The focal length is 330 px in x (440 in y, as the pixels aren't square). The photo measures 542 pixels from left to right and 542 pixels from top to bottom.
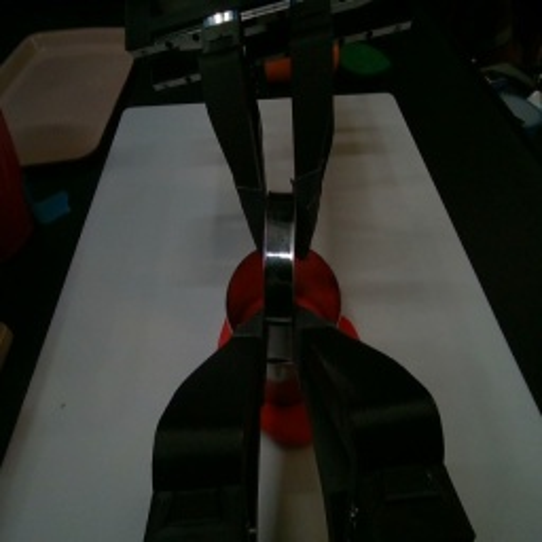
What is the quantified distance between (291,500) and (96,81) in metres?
0.34

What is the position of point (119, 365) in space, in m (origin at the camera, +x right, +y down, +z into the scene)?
(-0.082, 0.038, 0.179)

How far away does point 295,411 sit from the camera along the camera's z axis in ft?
0.53

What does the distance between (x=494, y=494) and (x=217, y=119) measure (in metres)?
0.18

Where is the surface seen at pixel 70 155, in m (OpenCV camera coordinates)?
(-0.166, -0.072, 0.271)

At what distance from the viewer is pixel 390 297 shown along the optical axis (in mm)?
199

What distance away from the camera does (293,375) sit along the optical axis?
0.15 metres

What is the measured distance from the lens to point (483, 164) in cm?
26.2

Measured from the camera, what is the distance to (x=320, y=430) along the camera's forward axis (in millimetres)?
112

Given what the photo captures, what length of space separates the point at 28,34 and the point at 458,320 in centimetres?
51.3

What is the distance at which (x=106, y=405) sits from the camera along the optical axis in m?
0.17

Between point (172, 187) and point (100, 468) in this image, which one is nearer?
point (100, 468)

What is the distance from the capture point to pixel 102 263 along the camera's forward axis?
0.704ft

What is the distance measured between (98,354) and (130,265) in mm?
49

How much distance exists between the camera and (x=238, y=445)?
0.07 metres

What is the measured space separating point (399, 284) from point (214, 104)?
13.3 cm

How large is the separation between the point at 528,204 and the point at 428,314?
120 millimetres

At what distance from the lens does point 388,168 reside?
0.26m

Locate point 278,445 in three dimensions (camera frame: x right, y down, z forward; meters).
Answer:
(0.004, 0.062, 0.158)

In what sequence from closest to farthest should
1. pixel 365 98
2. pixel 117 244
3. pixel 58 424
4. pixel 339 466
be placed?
pixel 339 466 < pixel 58 424 < pixel 117 244 < pixel 365 98

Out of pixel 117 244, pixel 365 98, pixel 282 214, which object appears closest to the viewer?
pixel 282 214

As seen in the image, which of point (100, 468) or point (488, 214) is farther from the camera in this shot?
point (488, 214)

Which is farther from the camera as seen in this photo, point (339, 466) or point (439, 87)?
point (439, 87)
